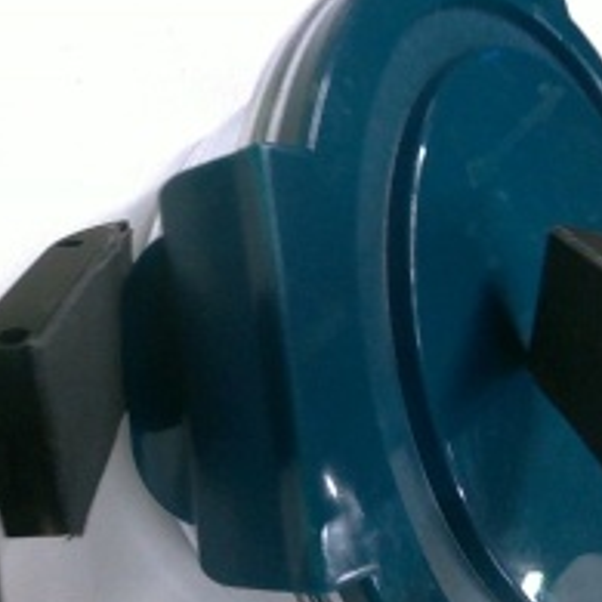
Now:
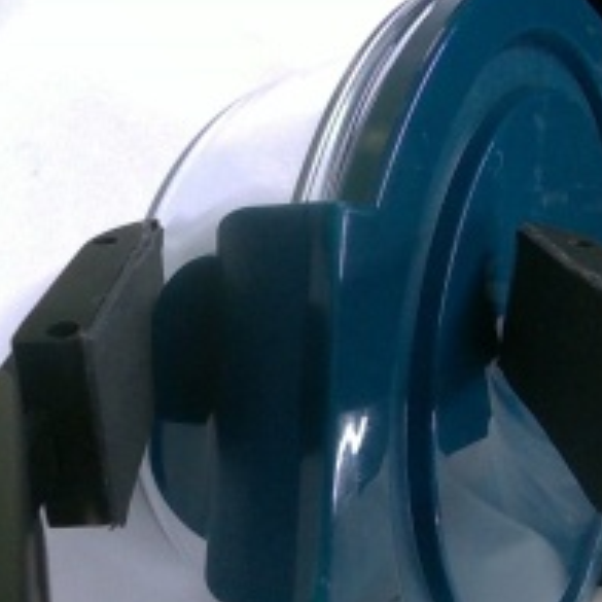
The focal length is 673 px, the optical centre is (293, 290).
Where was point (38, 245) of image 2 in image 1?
[76, 157]
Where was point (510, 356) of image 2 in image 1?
moved
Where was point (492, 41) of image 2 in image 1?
moved
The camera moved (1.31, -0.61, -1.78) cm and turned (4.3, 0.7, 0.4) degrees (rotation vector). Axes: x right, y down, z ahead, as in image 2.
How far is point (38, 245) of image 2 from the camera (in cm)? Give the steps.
Same point in image 1: (76, 157)
Lens distortion: small
Without the rotation = (76, 157) rotated by (-4.3, -0.7, -0.4) degrees = (69, 210)
Parallax in y = 210 - 245 = -35 px
Pixels from centre = 210 - 290 = -80 px
Depth = (focal length · move down - pixels from centre · move ahead) / parallax = (673 · (-0.61) - (-80) · (-1.78)) / (-35) = (-410.53 - 142.4) / (-35) = -552.93 / (-35) = 15.8 cm
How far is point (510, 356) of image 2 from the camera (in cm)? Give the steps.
Same point in image 1: it moved, so can't triangulate
Depth ≈ 11.8 cm
